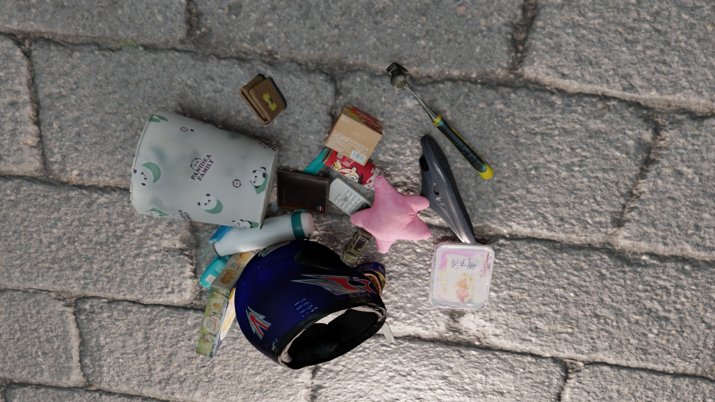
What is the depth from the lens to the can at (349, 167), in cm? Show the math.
Opposite edges: (326, 153), (375, 178)
Actual size across the view: about 11.9 cm
Size in pixels = sqrt((375 - 326)^2 + (178 - 153)^2) = 55 px
Focal length: about 510 px
Depth = focal length * actual size / size in pixels = 510 * 11.9 / 55 = 110.3 cm
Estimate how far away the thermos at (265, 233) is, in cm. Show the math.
Opposite edges: (213, 245), (313, 222)
Actual size across the view: about 23.3 cm
Size in pixels = sqrt((313 - 213)^2 + (245 - 222)^2) = 103 px
Depth = focal length * actual size / size in pixels = 510 * 23.3 / 103 = 115.4 cm
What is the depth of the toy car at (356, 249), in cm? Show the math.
Opposite edges: (365, 231), (346, 263)
Actual size across the view: about 8.8 cm
Size in pixels = sqrt((365 - 346)^2 + (263 - 231)^2) = 37 px
Depth = focal length * actual size / size in pixels = 510 * 8.8 / 37 = 121.3 cm
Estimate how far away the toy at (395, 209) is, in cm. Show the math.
Opposite edges: (374, 197), (431, 235)
Actual size across the view: about 15.1 cm
Size in pixels = sqrt((431 - 374)^2 + (235 - 197)^2) = 69 px
Depth = focal length * actual size / size in pixels = 510 * 15.1 / 69 = 111.6 cm
